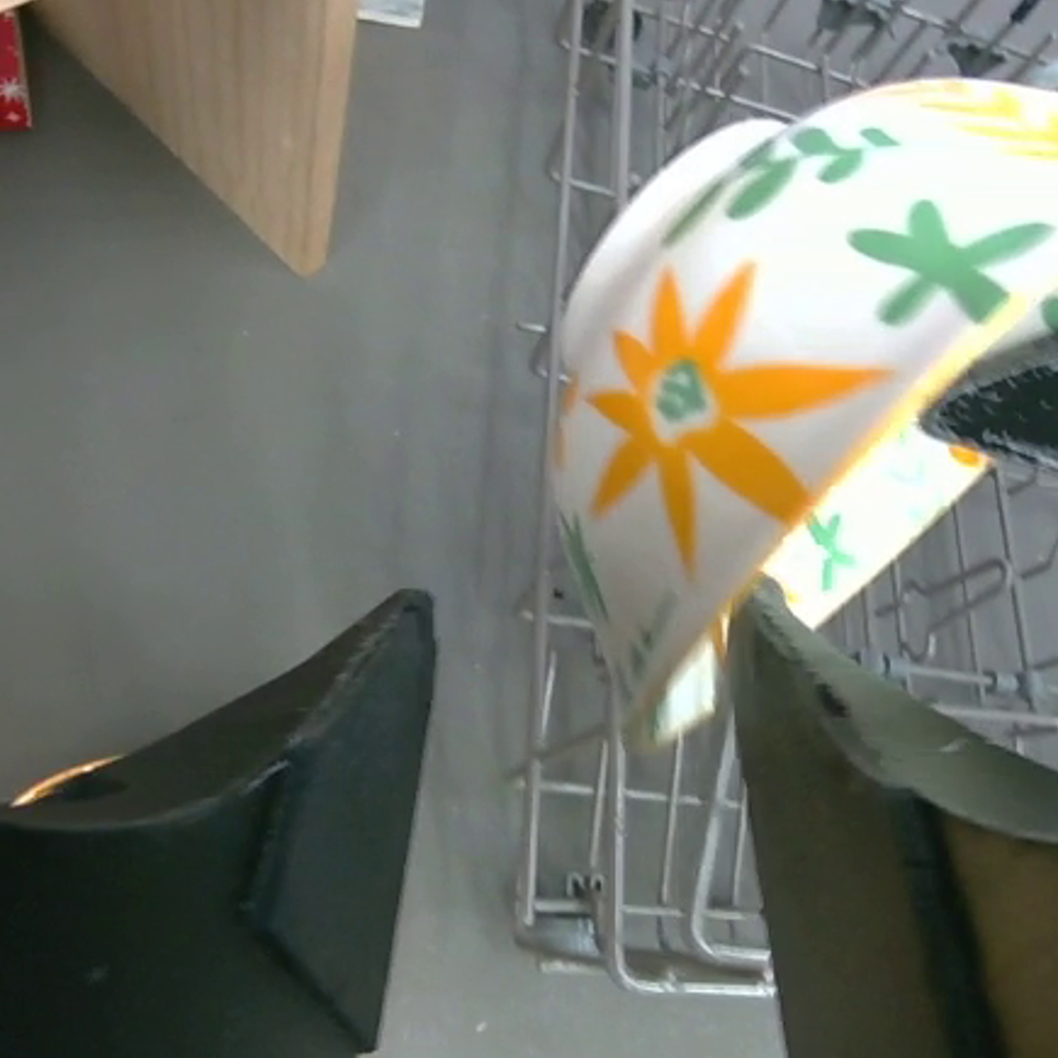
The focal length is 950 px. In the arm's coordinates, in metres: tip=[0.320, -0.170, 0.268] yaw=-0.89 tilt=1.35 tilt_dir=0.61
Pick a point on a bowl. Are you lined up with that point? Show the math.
Bowl: at (803, 390)
Spot straight below the gripper: (577, 610)
Gap right in the picture: about 0.005 m
Gap up in the picture: about 0.003 m
Picture right, in the arm's axes = (cos(yaw), sin(yaw)) = (cos(-0.89), sin(-0.89)) = (0.629, -0.777)
Picture up, in the arm's axes = (-sin(yaw), cos(yaw)) = (0.777, 0.629)
Move = gap right * picture right + gap up * picture up = 0.005 * (0.629, -0.777) + 0.003 * (0.777, 0.629) = (0.005, -0.002) m
New position = tip + move = (0.320, -0.170) + (0.005, -0.002) = (0.325, -0.172) m
Distance to move = sqrt(0.005^2 + (-0.002)^2) = 0.005 m
Lined up (within 0.02 m)? 0.005 < 0.02, so yes
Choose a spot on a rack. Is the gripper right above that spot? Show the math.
Rack: at (584, 876)
Spot straight below the gripper: (577, 610)
Gap right in the picture: about 0.079 m
Gap up in the picture: about -0.018 m
Picture right, in the arm's axes = (cos(yaw), sin(yaw)) = (cos(-0.89), sin(-0.89)) = (0.629, -0.777)
Picture up, in the arm's axes = (-sin(yaw), cos(yaw)) = (0.777, 0.629)
Move = gap right * picture right + gap up * picture up = 0.079 * (0.629, -0.777) + (-0.018) * (0.777, 0.629) = (0.036, -0.073) m
New position = tip + move = (0.320, -0.170) + (0.036, -0.073) = (0.356, -0.243) m
Distance to move = sqrt(0.036^2 + (-0.073)^2) = 0.081 m
Lined up (within 0.02 m)? 0.081 >= 0.02, so no
